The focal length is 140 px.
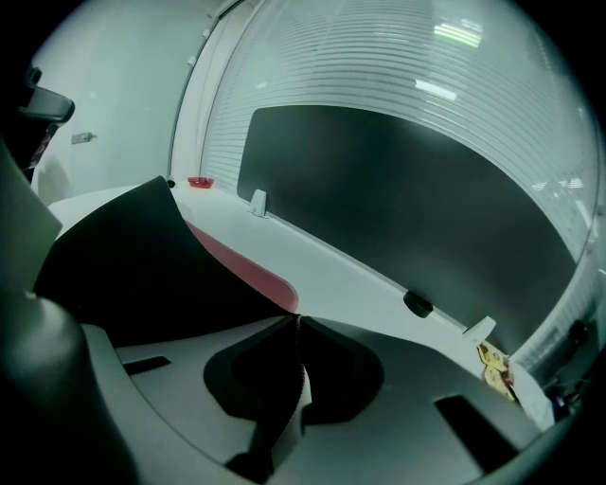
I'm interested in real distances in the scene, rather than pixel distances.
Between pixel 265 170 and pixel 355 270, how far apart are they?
11.07 inches

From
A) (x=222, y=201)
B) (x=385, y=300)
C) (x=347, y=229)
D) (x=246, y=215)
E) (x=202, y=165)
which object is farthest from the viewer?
(x=202, y=165)

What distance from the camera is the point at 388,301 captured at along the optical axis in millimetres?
189

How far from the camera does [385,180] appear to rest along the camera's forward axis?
0.590ft

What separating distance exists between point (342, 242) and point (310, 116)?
239 mm

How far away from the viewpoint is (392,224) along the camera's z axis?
7.56 inches

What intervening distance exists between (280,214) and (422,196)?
26.1cm

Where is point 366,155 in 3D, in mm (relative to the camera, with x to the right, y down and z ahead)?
(103, -137, 183)

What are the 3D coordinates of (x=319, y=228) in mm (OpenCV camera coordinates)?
(39, -33, 266)

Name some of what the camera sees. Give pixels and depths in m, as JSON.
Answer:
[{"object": "pink strip", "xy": [251, 270], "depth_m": 0.166}]

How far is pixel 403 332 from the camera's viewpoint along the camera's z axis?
0.143 meters

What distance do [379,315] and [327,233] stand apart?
0.525ft

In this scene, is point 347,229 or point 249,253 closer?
point 249,253

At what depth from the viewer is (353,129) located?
0.589 ft

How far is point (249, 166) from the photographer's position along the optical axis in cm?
32.0

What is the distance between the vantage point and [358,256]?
0.781 ft

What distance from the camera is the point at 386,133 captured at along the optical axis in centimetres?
15.6

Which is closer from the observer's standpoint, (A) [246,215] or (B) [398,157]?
(B) [398,157]
